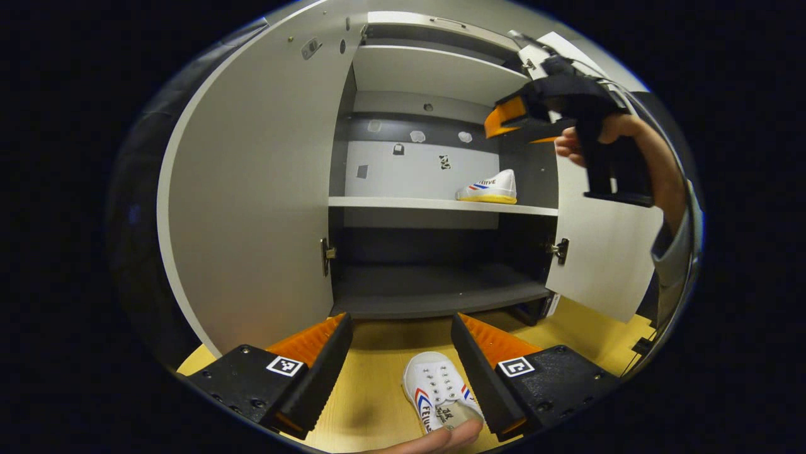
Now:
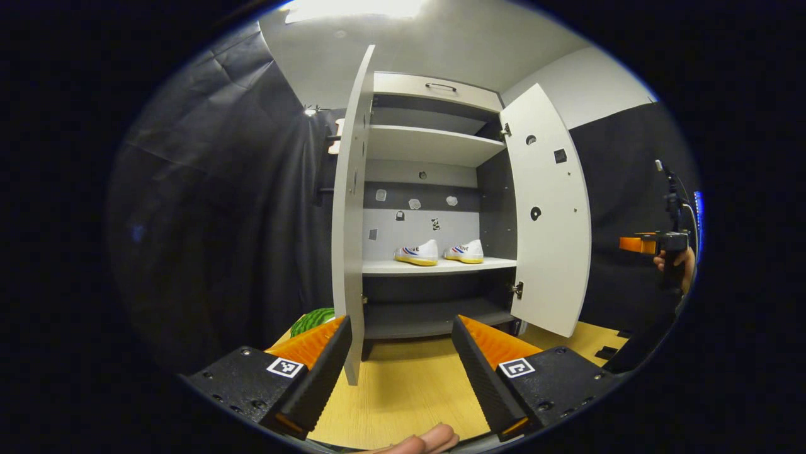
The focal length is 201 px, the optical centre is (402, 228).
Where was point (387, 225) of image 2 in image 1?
[381, 160]
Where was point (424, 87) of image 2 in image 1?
[428, 21]
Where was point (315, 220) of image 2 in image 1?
hidden
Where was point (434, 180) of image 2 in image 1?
[443, 113]
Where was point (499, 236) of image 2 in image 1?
[527, 181]
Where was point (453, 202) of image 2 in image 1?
[467, 138]
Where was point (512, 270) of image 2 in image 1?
[552, 221]
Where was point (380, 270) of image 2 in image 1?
[358, 203]
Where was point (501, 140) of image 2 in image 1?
[524, 73]
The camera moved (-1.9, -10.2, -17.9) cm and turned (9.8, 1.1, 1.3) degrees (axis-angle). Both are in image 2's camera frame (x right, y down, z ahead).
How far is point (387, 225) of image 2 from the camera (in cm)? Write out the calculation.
In image 1: (381, 160)
Lens distortion: too large to triangulate
Depth ≈ 74.6 cm
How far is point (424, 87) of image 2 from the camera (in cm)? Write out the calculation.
In image 1: (428, 21)
Lens distortion: too large to triangulate
Depth ≈ 55.4 cm
